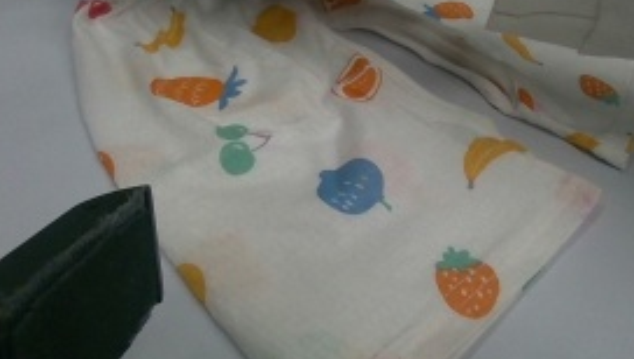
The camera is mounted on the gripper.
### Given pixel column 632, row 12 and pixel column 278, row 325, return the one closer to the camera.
Of the two, pixel column 632, row 12 and pixel column 278, row 325, the one nearest the camera is pixel column 278, row 325.

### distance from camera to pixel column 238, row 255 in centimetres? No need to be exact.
Measured from the camera, pixel column 238, row 255 is 18cm away.

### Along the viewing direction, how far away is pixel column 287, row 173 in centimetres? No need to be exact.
In this image, the depth of pixel column 287, row 173 is roughly 21cm.

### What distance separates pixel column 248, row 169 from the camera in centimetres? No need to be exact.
Measured from the camera, pixel column 248, row 169 is 21cm away.

